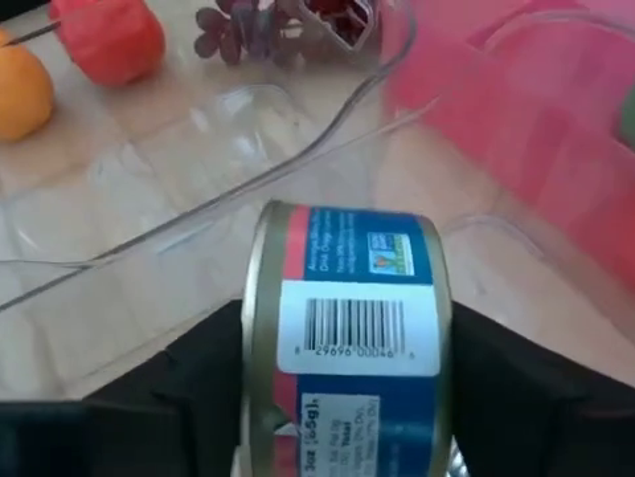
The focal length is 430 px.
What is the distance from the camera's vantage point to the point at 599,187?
197 mm

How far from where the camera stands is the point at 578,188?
0.206 m

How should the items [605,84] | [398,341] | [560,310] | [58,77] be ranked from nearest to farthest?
[398,341], [560,310], [605,84], [58,77]

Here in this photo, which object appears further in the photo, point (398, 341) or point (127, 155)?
point (127, 155)

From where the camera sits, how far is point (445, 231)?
230 mm

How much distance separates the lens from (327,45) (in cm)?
29.7

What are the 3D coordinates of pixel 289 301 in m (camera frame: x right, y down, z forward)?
(-0.006, 0.013, 0.089)

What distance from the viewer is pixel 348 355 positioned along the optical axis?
0.085 m

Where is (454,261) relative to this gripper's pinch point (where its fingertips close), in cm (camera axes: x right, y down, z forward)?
(6.4, -0.8, 11.1)

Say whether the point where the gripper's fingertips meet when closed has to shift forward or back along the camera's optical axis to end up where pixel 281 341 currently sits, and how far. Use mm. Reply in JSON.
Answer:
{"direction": "back", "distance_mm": 24}

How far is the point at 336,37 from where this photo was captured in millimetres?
284

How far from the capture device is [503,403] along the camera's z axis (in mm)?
73

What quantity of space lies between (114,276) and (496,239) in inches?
8.14

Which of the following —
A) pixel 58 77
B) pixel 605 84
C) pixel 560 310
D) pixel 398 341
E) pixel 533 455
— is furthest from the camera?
pixel 58 77

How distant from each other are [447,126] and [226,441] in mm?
232

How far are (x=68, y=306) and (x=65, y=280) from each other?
1.8 centimetres

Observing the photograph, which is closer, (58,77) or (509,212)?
(509,212)

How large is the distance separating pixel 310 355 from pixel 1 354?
8.43 inches

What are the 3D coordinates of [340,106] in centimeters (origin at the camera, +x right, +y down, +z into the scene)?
(1.5, -8.7, 28.7)

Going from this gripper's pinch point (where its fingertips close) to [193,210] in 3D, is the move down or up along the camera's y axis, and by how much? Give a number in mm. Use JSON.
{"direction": "up", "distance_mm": 36}

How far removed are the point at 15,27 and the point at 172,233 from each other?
0.313 meters

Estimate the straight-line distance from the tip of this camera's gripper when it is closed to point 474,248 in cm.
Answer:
13.7

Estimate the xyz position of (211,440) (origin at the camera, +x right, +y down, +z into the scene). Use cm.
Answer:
(-1.8, 3.3, 7.0)

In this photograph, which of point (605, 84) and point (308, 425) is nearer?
point (308, 425)

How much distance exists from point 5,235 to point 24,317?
65 millimetres

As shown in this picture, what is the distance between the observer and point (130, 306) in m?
0.224

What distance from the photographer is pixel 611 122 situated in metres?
0.254
